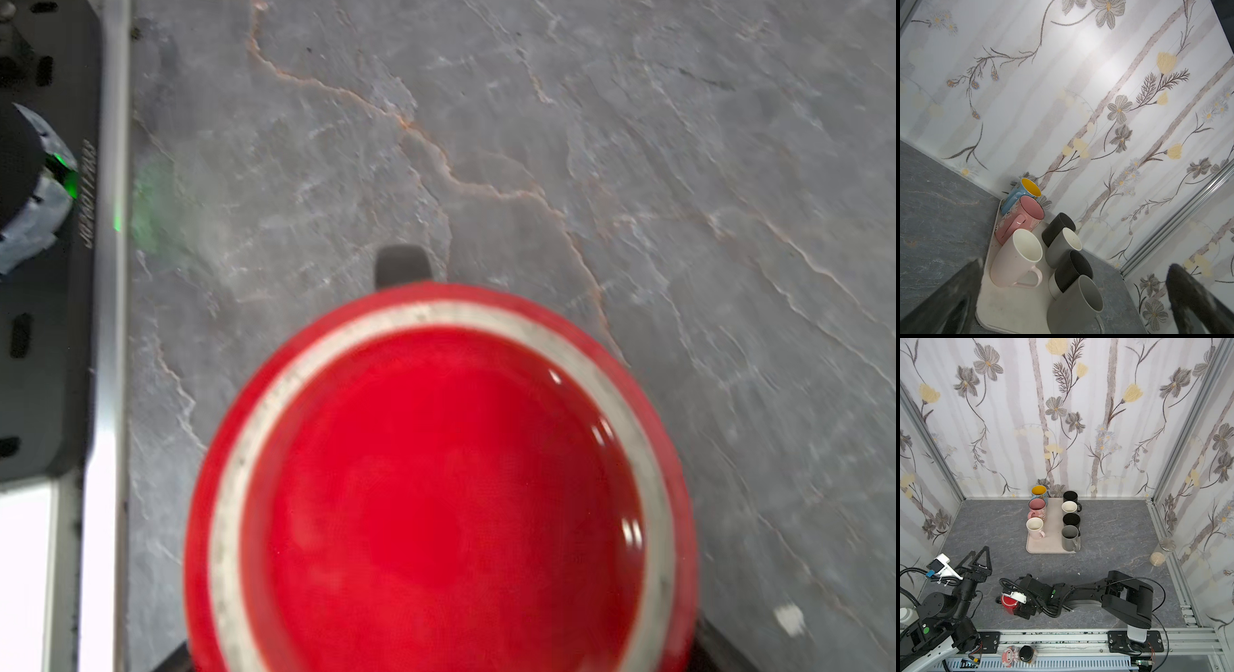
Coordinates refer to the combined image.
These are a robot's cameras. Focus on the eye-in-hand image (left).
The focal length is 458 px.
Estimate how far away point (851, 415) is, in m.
0.171
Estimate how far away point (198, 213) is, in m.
0.183
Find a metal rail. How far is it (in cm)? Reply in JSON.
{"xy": [95, 471], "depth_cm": 14.8}
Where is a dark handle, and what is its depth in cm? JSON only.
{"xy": [401, 264], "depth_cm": 18.1}
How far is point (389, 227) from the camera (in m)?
0.186
